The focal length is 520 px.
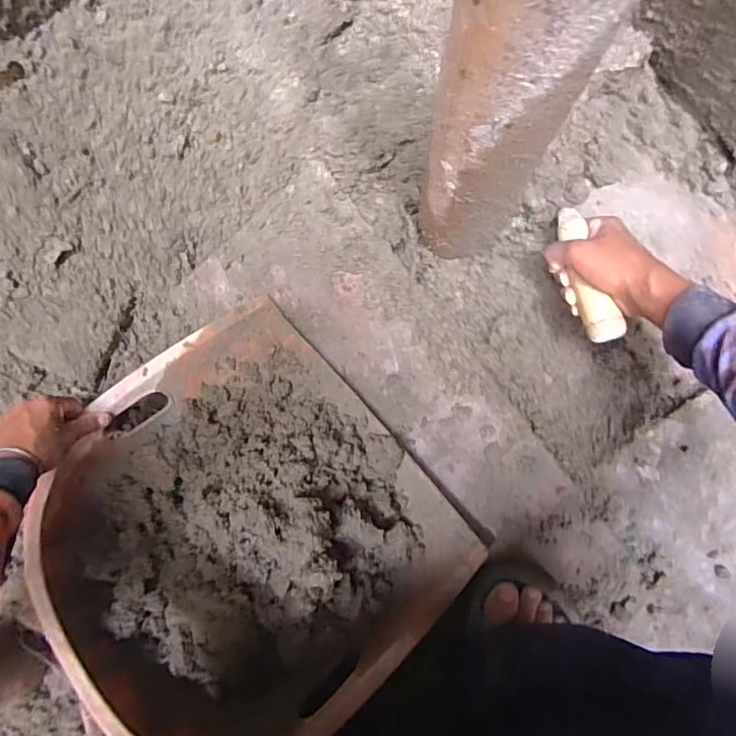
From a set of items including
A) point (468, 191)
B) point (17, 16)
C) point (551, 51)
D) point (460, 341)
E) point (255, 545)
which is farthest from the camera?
point (17, 16)

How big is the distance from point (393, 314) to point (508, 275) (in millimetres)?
138

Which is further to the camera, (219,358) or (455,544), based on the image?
(219,358)

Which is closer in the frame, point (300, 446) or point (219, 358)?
point (300, 446)

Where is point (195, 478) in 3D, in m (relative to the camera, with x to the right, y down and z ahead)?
(-0.198, 0.127, 0.599)

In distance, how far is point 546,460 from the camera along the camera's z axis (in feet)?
1.816

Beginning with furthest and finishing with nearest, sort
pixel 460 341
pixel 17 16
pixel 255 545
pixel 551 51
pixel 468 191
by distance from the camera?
pixel 17 16, pixel 460 341, pixel 255 545, pixel 468 191, pixel 551 51

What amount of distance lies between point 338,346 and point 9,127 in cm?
51.4

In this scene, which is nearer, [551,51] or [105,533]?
[551,51]

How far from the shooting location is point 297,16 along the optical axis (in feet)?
1.963

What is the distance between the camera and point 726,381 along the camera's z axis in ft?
1.206

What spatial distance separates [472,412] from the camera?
0.575 m

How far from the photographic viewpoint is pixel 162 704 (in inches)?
23.69

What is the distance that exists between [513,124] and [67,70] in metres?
0.644

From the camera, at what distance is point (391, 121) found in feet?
1.915

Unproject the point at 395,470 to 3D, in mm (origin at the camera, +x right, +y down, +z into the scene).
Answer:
(30, 111, 569)

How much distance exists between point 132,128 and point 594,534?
728mm

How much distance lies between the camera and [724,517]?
54.4 cm

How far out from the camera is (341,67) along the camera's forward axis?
593 mm

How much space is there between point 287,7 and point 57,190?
36.2 centimetres

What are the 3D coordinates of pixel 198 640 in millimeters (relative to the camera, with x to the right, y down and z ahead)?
(-182, 293, 565)

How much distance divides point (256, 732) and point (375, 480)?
296mm

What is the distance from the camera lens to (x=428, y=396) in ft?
1.922
